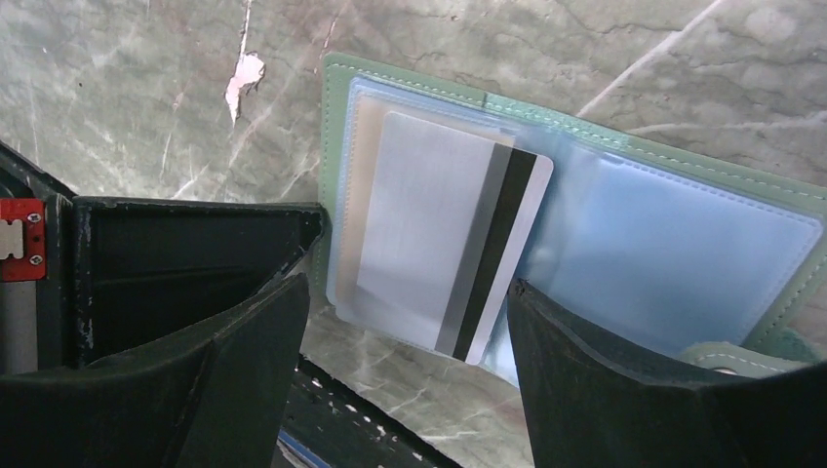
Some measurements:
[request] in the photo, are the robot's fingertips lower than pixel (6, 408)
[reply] No.
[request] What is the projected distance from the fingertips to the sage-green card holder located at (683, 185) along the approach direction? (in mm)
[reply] 6mm ahead.
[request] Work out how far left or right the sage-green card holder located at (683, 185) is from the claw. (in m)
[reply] Looks like 0.081m right.
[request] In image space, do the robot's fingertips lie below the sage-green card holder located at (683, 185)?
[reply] Yes.
